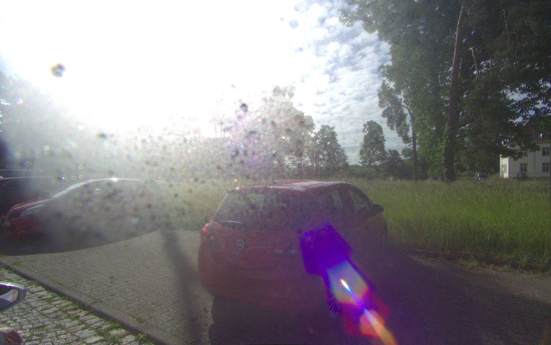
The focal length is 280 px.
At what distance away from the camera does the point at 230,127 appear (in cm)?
5559

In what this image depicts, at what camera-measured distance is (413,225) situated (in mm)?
6175

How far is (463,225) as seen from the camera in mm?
5639

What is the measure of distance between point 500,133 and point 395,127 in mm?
27591

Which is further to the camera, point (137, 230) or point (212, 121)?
point (212, 121)

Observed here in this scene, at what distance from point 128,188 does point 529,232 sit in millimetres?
11165

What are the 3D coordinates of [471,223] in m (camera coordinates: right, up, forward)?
(3.93, -0.88, 5.67)

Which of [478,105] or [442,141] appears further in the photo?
[442,141]

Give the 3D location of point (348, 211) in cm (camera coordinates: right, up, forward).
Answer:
(94, -41, 365)

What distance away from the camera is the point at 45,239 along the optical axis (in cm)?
702

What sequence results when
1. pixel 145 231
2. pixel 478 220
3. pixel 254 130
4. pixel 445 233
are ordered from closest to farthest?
1. pixel 445 233
2. pixel 478 220
3. pixel 145 231
4. pixel 254 130

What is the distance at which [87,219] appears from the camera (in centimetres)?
787

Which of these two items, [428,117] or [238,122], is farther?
[238,122]

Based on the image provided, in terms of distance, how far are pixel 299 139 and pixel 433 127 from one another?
29.3 metres

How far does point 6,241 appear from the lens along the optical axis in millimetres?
6997

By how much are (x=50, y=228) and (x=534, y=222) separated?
431 inches

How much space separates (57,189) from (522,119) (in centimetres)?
3033

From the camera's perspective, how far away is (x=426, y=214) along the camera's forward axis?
652cm

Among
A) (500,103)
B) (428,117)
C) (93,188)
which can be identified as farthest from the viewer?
(428,117)

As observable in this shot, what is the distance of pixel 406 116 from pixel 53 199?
4414 centimetres

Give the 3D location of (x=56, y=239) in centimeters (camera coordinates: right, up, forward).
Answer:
(-550, -149, 706)

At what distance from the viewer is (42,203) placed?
7141mm

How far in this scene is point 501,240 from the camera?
5.20 m
